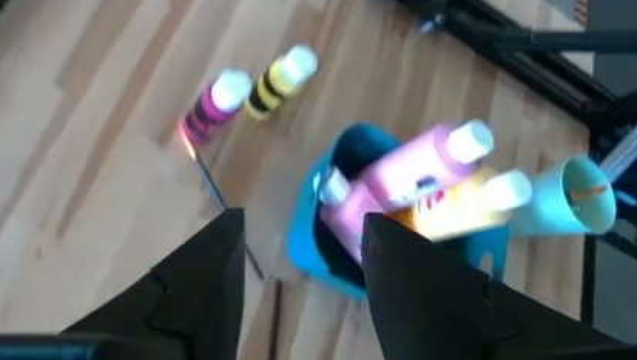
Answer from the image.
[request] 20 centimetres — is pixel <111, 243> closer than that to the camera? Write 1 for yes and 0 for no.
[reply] 0
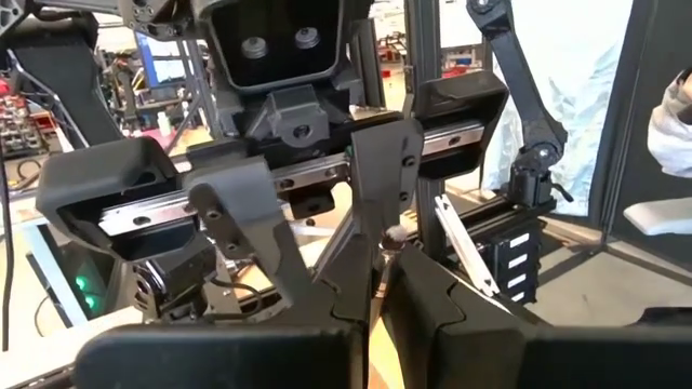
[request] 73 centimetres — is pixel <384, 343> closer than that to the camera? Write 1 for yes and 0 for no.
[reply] 1
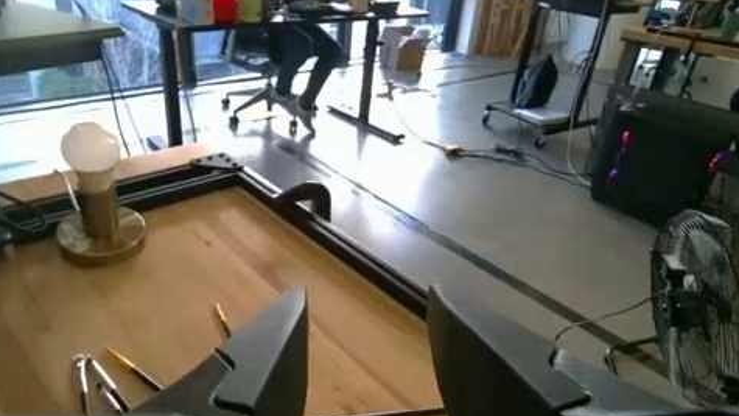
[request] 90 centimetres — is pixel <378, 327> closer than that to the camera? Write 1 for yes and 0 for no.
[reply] 1
